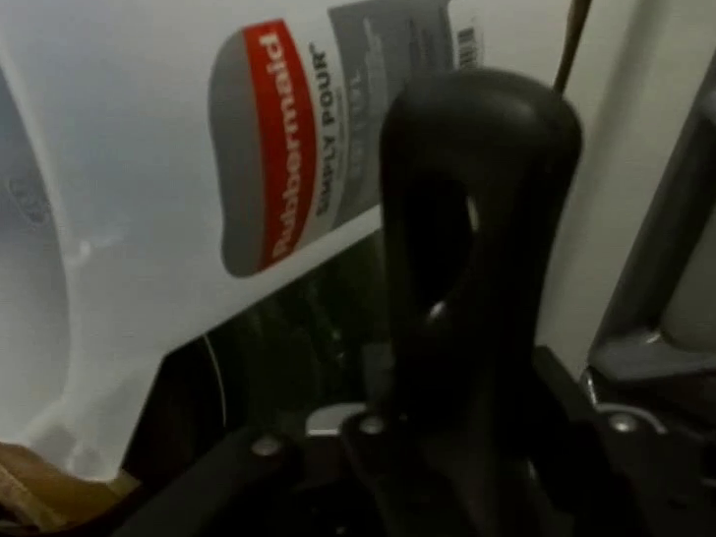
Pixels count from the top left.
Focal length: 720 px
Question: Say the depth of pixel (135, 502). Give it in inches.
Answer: About 14.9 inches

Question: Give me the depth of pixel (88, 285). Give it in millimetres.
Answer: About 115 millimetres

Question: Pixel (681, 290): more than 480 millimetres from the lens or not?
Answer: Nope

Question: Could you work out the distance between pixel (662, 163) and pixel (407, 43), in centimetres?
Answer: About 12.6 centimetres

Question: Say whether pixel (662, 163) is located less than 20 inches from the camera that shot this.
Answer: Yep

